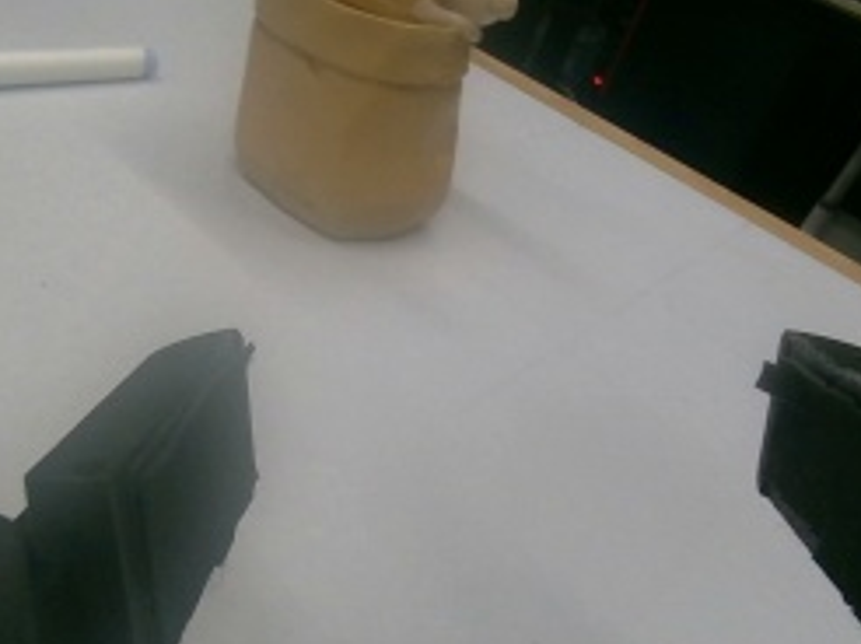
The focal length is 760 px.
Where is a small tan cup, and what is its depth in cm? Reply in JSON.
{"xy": [348, 117], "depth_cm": 24.8}
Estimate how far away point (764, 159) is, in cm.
157.9
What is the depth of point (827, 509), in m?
0.09
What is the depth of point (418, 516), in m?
0.19
